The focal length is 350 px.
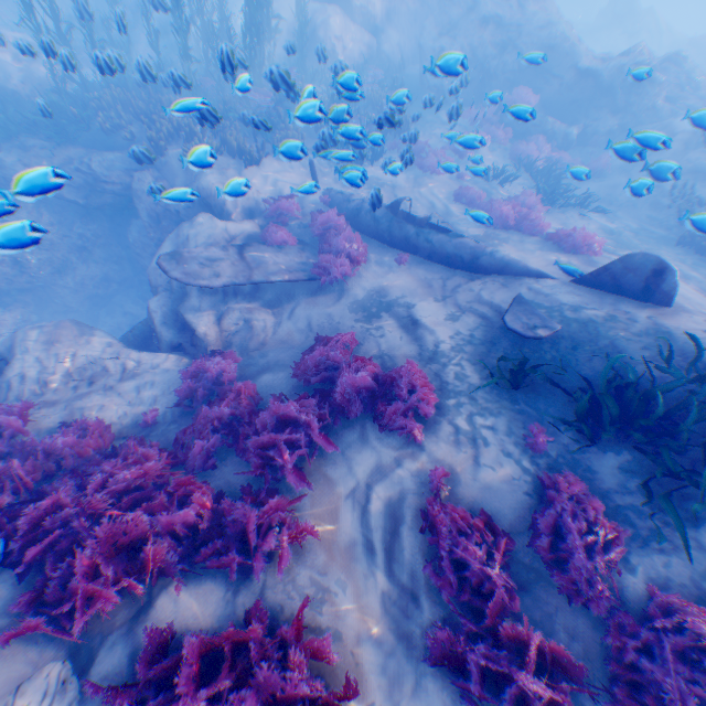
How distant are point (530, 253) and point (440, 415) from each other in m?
6.97

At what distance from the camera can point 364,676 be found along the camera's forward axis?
366 cm

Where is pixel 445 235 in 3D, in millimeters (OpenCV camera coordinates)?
(2544, -3245, 9750)

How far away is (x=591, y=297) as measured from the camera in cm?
749

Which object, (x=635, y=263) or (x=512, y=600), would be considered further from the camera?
(x=635, y=263)

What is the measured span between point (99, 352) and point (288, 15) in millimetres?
20688

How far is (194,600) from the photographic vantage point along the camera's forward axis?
4172mm

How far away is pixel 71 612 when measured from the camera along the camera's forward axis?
373cm

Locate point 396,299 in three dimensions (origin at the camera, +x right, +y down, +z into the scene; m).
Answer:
(1.06, -1.30, 8.55)

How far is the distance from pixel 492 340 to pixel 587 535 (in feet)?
11.8

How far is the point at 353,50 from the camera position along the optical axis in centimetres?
1842

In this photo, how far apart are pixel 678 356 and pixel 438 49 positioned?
1942cm

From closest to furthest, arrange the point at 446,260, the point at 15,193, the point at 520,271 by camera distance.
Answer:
the point at 15,193, the point at 520,271, the point at 446,260

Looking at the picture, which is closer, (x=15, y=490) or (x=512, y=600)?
(x=512, y=600)

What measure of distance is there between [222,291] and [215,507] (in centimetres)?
634

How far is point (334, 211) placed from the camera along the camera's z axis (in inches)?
427

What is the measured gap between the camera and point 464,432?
5.56m

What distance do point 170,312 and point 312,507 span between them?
23.2ft

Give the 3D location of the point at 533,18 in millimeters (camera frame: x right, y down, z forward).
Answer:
(8886, -16494, 17391)

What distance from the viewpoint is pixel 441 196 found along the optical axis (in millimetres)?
13734

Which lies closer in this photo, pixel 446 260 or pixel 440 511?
pixel 440 511

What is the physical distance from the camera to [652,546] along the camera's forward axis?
4.35 meters

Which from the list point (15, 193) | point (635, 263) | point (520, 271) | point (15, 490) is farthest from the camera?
point (520, 271)
